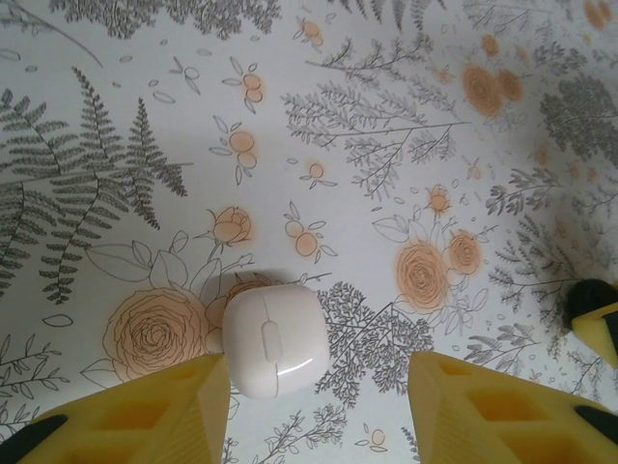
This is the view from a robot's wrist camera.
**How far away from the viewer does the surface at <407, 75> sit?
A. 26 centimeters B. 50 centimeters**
A.

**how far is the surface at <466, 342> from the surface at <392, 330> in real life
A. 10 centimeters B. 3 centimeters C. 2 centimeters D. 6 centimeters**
D.

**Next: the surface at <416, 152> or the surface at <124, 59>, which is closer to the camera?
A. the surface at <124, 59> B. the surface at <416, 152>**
A.

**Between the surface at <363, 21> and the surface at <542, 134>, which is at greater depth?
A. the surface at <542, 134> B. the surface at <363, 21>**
A.

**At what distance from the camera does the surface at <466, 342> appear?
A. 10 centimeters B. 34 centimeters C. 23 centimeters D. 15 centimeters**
C.

